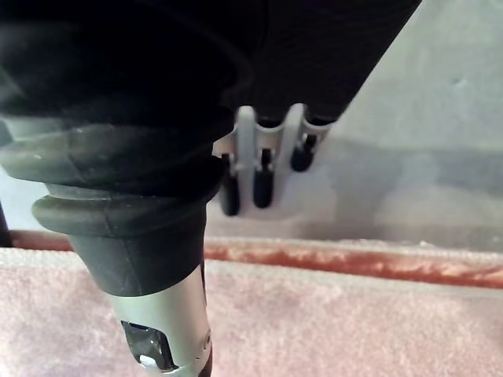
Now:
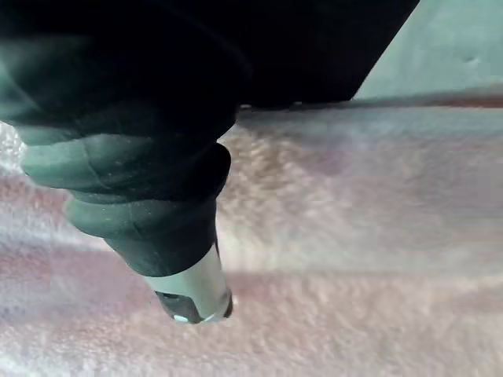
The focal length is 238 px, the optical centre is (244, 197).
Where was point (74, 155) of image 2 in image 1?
moved
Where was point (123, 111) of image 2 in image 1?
on the gripper
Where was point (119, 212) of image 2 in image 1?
moved
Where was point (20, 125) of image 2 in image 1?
on the gripper
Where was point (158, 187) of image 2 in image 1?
on the gripper
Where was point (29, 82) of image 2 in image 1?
on the gripper
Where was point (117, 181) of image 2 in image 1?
on the gripper
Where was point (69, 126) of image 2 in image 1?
on the gripper
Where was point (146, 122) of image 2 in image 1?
on the gripper
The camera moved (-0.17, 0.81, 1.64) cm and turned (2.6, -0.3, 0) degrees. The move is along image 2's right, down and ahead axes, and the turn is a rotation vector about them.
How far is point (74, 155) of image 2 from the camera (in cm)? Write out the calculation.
Same point in image 1: it moved, so can't triangulate
Depth ≈ 5.3 cm
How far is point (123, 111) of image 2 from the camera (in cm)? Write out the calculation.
Same point in image 1: it moves with the camera, so can't triangulate
Depth ≈ 5.0 cm
